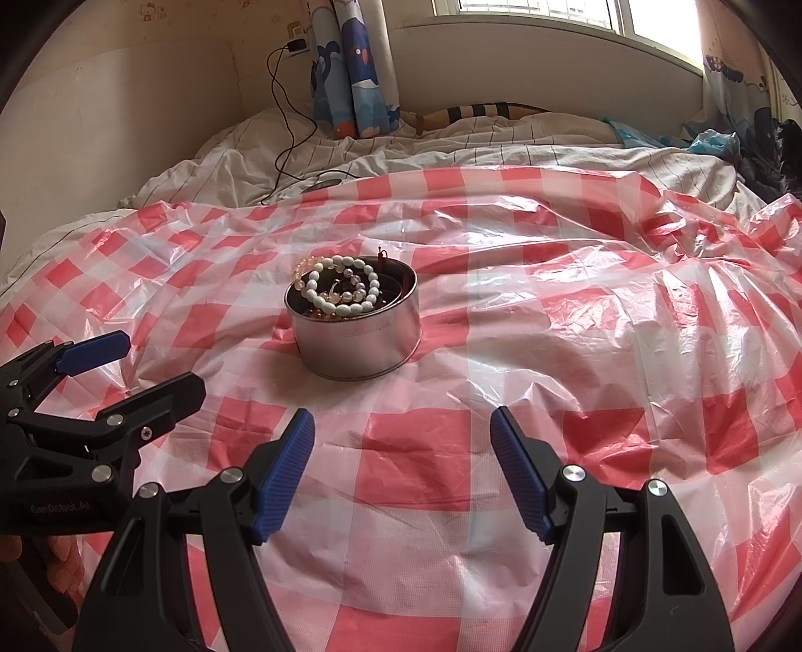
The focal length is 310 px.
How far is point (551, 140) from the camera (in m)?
0.577
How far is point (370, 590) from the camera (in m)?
0.106
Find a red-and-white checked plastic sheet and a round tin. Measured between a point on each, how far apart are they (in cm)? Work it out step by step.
Red-and-white checked plastic sheet: at (630, 322), depth ≈ 17.0 cm
Round tin: at (363, 347), depth ≈ 19.5 cm
Gap across the image ≈ 18.2 cm
Depth gap = 19.5 − 17.0 = 2.5 cm
Total distance = √(gap across the image² + depth gap²) = √(18.2² + 2.5²) = 18.4 cm
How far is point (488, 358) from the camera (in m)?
0.186
